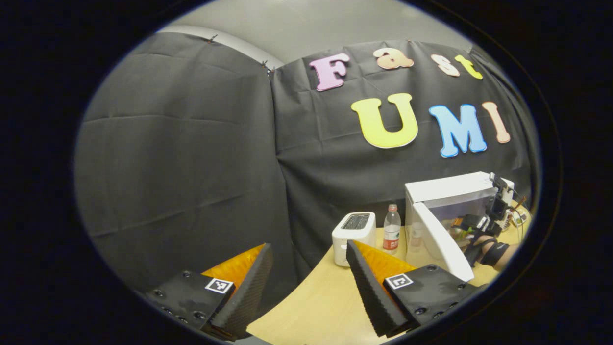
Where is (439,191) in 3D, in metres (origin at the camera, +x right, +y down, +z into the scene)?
(0.453, 0.071, 0.388)

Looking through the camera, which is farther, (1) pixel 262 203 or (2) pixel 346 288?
(1) pixel 262 203

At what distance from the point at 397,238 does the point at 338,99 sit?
2.839ft

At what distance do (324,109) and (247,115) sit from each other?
0.45 meters

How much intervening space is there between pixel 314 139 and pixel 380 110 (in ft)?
1.39

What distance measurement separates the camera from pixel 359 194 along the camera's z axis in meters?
0.79

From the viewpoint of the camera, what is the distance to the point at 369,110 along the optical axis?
744 mm

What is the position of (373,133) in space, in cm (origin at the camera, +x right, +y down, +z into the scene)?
(34.6, -22.9, 74.1)

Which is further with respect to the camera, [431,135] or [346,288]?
[431,135]

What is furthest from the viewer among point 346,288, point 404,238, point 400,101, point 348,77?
point 348,77

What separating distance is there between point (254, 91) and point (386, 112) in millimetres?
812

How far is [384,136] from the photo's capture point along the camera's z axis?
714 mm

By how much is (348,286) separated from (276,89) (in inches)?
52.15

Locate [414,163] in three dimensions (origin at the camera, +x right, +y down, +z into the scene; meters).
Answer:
(0.549, -0.055, 0.662)

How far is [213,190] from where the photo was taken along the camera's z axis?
56.6cm

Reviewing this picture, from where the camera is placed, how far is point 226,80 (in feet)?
2.20

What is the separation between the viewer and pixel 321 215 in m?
0.91

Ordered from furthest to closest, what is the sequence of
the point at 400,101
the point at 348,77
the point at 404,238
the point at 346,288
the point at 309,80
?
the point at 309,80, the point at 348,77, the point at 400,101, the point at 404,238, the point at 346,288

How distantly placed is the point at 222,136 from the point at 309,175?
0.53 metres

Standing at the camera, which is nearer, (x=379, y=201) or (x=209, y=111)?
(x=209, y=111)

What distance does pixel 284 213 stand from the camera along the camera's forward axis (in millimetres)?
889

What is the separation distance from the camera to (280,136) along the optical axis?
97.2 cm

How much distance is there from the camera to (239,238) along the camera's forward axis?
0.61 metres
